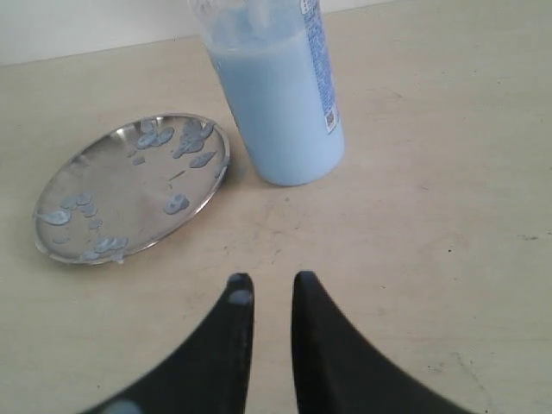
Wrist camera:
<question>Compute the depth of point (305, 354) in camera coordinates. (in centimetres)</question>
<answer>8.9 cm</answer>
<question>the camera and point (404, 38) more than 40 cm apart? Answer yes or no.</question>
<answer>yes</answer>
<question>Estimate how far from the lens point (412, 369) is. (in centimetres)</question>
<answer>23.9 cm</answer>
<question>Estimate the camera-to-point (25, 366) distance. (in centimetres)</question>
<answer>31.0 cm</answer>
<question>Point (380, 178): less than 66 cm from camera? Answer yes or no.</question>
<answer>yes</answer>
